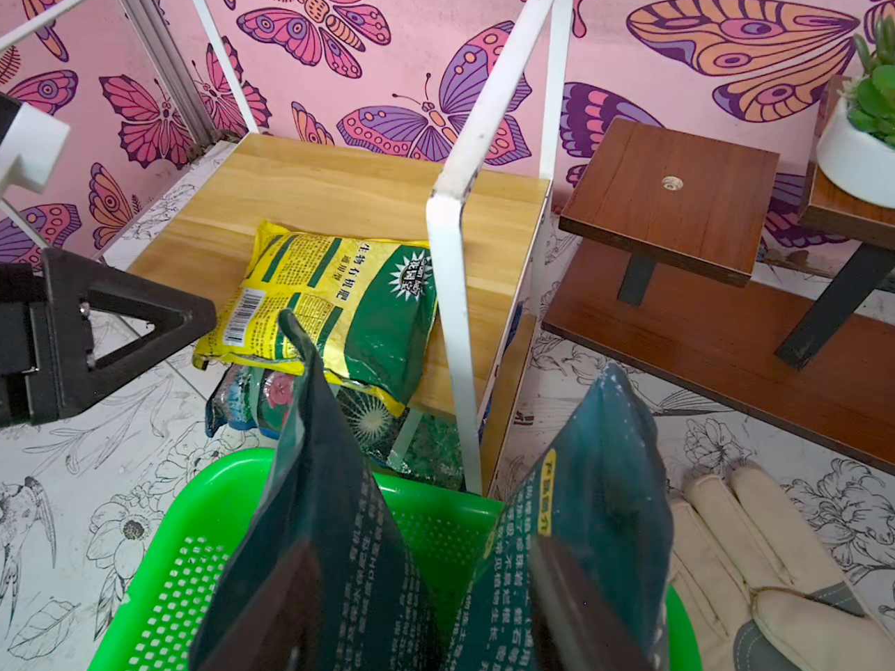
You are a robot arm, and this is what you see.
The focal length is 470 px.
[request] To slide the cream glove toward the yellow packet at (356,291), which way do I push it, right or left, from the camera's view? Return JSON.
[reply] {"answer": "left"}
[request] Suppose this photo were printed on window glass so it reads correctly from indoors. Seen from outdoors, is the yellow packet at (356,291) to the right or left of the cream glove? Return JSON.
[reply] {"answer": "right"}
[request] Sweeping your eyes across from the right edge, would the teal bag at (588,496) be seen after or before the midpoint? Return JSON.
[reply] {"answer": "before"}
[request] Would panning the wrist camera slightly right bring the teal bag at (588,496) nearer the image centre? Return JSON.
[reply] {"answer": "yes"}
